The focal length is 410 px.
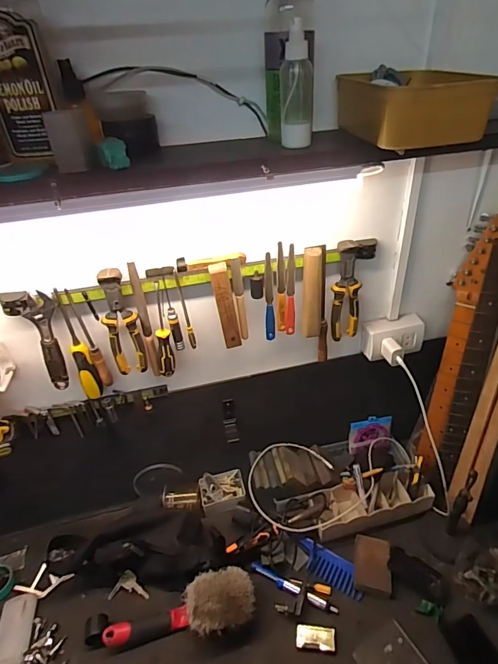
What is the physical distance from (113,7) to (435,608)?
109.8cm

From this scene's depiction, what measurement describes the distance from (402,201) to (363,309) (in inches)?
9.87

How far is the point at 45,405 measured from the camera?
0.818 m

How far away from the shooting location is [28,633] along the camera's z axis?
81.9cm

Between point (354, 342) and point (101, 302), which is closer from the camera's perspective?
point (101, 302)

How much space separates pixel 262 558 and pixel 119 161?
2.617 feet

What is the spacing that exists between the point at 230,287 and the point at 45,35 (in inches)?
16.51

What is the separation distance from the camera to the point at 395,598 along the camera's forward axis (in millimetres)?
805

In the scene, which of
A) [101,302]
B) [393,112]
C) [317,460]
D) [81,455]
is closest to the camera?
[393,112]

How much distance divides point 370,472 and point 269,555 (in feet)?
0.914

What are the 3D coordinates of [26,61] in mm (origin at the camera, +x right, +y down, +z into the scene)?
(-248, -304, 450)

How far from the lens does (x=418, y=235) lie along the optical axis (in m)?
0.799

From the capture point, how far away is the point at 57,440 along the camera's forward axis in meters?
0.876

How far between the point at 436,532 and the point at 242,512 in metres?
0.427

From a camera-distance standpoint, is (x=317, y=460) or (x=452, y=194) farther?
(x=317, y=460)

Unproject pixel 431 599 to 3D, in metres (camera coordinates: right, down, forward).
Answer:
(0.354, 0.513, 0.795)

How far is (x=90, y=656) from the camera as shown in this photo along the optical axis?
78.4 centimetres

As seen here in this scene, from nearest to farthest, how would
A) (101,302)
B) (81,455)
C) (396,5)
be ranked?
1. (396,5)
2. (101,302)
3. (81,455)

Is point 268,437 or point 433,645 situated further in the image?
point 268,437

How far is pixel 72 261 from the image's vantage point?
3.620 ft

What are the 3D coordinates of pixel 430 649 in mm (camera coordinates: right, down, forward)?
(326, 567, 745)

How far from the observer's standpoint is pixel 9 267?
0.913 metres

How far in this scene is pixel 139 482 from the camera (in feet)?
3.307
